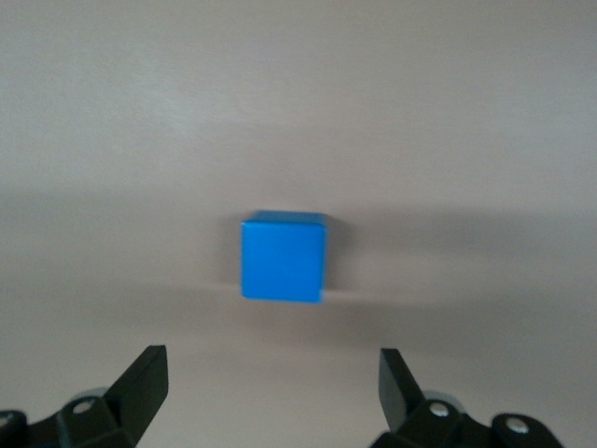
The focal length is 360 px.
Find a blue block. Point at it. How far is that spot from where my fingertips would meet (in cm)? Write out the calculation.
Where the fingertips would meet: pixel (277, 356), depth ~ 16.4 cm
Blue block: pixel (283, 243), depth ~ 22.0 cm
Ahead = object depth - fingertip depth = 22.0 - 16.4 = 5.6 cm
Right of the fingertips ~ 0.0 cm
Down from the fingertips ~ -4.9 cm
Straight-line distance = sqrt(ahead**2 + right**2 + down**2) = sqrt(5.6**2 + 0.0**2 + (-4.9)**2) = 7.4 cm
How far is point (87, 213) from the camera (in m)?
0.270
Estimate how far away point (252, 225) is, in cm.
21.9
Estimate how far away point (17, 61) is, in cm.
25.2
